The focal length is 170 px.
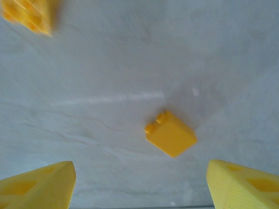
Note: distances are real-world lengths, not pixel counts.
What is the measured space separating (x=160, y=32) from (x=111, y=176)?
17.7 centimetres

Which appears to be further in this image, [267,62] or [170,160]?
[170,160]

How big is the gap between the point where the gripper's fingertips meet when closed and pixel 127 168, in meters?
0.122

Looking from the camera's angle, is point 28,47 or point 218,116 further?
point 218,116

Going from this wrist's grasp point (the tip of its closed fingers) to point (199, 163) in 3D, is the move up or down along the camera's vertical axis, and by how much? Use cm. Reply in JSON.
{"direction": "down", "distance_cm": 3.3}

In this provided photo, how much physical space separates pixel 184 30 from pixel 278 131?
0.465 feet

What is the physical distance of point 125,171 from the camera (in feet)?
0.683

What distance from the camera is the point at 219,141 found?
17.9 centimetres

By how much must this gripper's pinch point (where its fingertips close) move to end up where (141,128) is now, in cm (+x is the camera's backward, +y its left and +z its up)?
(-8.1, -0.2, 1.1)

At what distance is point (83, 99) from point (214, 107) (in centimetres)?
12.3

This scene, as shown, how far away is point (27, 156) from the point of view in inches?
7.94

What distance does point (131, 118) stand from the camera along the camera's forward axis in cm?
16.8

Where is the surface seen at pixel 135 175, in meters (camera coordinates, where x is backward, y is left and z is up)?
(-0.212, 0.003, -0.087)

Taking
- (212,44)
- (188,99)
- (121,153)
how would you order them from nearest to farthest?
1. (212,44)
2. (188,99)
3. (121,153)

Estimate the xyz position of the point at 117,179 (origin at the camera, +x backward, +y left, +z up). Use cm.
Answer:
(-21.7, 2.5, -9.5)

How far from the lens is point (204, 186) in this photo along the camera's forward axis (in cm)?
22.0

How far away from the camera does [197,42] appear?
13.0 cm

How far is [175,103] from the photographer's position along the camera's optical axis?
0.158m

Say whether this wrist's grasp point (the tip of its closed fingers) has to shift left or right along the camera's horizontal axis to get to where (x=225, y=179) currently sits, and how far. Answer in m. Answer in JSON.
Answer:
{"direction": "right", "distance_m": 0.037}

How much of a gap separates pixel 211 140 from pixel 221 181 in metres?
0.108

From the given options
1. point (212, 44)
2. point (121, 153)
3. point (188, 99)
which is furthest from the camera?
point (121, 153)

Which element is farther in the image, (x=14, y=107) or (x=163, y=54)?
(x=14, y=107)

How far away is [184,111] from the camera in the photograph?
0.162 meters

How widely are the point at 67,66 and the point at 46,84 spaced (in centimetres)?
2.9

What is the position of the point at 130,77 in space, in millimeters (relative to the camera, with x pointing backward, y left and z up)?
(-146, 6, 24)

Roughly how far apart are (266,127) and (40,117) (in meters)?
0.226

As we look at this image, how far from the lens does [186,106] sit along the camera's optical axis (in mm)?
159
